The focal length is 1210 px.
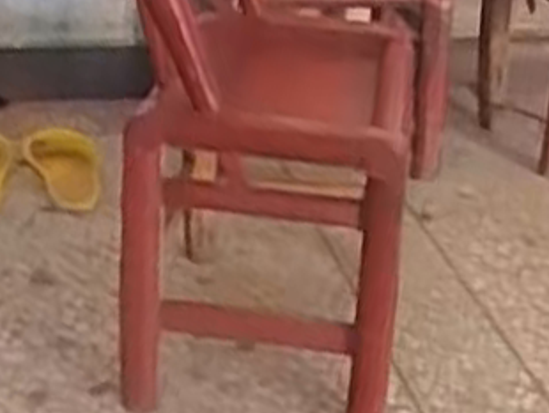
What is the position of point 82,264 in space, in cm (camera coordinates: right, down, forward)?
(-24.4, 7.4, 153.5)

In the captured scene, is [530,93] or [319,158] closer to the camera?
[319,158]

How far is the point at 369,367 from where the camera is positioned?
121.8 cm

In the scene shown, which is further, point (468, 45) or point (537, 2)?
point (468, 45)

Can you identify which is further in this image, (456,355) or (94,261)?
(94,261)

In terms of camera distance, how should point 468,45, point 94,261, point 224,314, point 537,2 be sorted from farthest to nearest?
point 468,45 → point 537,2 → point 94,261 → point 224,314

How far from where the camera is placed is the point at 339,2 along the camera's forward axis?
166.7cm

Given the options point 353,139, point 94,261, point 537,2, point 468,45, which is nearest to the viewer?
point 353,139

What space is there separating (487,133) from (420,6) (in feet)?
1.193

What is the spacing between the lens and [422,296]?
152.9cm

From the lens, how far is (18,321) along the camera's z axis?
4.579 ft

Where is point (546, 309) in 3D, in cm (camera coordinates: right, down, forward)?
(33.5, 12.6, 150.6)

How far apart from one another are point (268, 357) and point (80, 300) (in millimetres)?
257

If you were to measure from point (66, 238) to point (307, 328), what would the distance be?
465 mm

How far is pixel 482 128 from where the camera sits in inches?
79.57

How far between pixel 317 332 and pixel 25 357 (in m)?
0.338

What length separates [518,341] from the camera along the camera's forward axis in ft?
4.716

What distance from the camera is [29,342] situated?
53.76 inches

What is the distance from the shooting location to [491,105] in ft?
6.531

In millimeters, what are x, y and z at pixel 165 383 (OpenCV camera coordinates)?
(-114, 185, 1280)

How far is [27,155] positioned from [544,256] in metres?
0.748

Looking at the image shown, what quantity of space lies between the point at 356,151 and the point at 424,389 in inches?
13.24

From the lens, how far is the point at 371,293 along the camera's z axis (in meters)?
1.175
